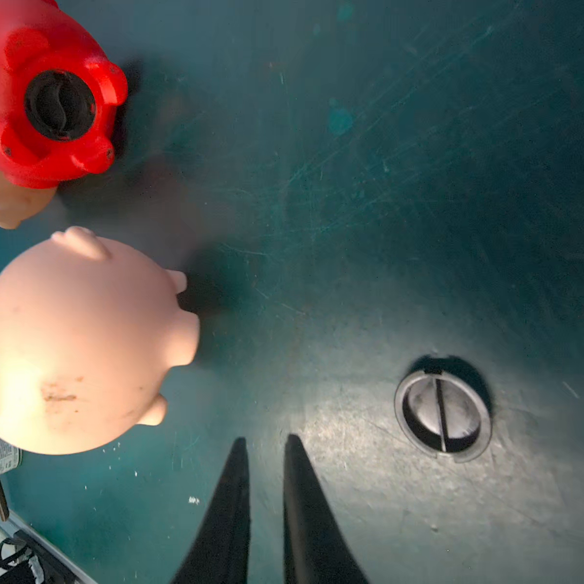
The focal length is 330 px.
- Relative to my fingertips, how far to the side is the rounded peach-pink plastic piggy bank at [81, 331], in inches?
- left by 3.3 in
- How far should you strafe to line up with the red piggy bank at [36, 86], in inches?
- left by 5.7 in
- How deep is the rounded peach-pink plastic piggy bank at [81, 331] relative to the fingertips, in the gripper's pointing direction, in inches?
- 2.5 in
